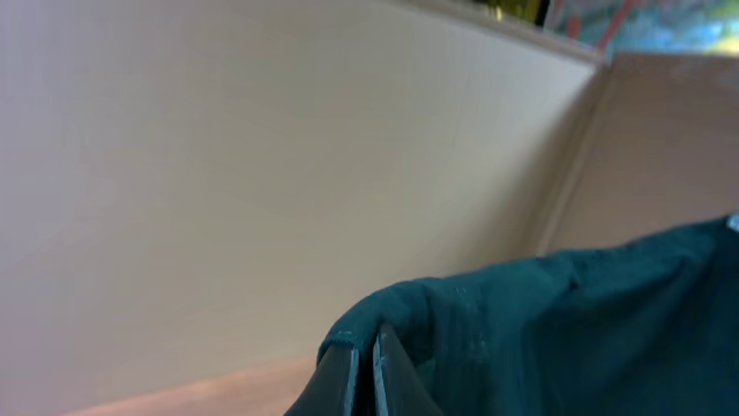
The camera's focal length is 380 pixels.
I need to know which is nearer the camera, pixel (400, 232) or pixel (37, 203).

Pixel (37, 203).

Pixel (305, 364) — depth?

~83.6 cm.

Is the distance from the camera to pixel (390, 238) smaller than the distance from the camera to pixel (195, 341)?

No.

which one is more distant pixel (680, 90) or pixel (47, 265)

Pixel (680, 90).

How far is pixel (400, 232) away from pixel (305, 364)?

~36.3 cm.

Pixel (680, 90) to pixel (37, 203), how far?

~116.1 cm.

